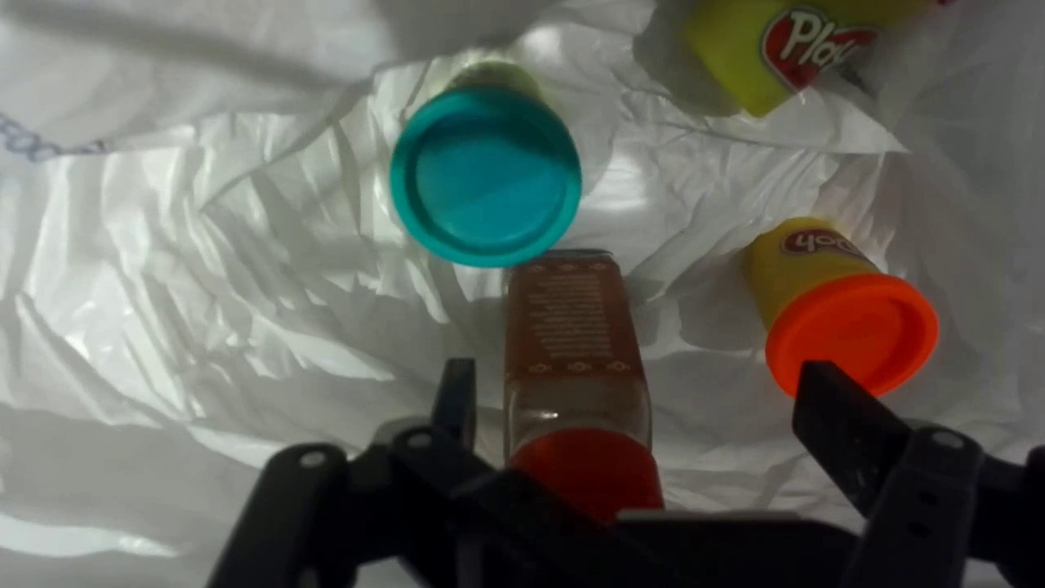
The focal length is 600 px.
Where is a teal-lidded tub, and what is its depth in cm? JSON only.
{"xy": [487, 175], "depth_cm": 15.9}
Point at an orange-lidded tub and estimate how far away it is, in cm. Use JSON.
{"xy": [852, 331], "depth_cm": 19.1}
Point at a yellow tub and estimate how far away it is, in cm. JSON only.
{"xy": [735, 48], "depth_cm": 15.2}
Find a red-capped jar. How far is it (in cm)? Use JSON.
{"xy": [575, 327], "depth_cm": 18.5}
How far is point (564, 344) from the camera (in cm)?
18.0
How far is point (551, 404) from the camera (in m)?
0.165
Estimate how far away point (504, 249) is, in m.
0.168
